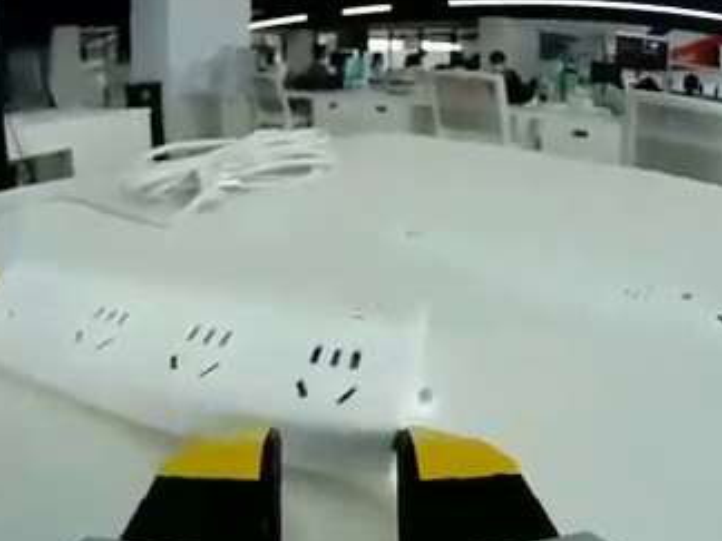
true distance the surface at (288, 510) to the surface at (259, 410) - 3.5 centimeters
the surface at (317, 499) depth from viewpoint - 13.8 centimeters
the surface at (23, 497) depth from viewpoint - 11.5 centimeters
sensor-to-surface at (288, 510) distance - 13.2 centimeters
